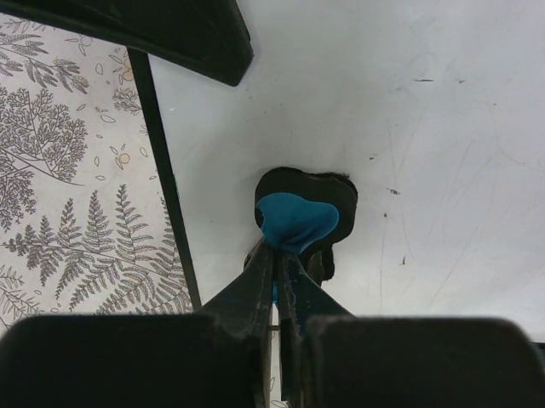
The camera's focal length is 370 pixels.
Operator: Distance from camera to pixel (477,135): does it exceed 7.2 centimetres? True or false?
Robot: True
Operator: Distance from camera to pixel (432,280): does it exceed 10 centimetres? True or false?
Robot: True
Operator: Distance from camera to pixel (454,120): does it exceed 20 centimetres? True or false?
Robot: False
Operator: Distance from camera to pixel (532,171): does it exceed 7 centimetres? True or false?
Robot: True
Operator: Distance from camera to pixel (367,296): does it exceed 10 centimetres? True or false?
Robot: True
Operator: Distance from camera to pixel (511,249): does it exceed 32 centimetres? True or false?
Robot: False
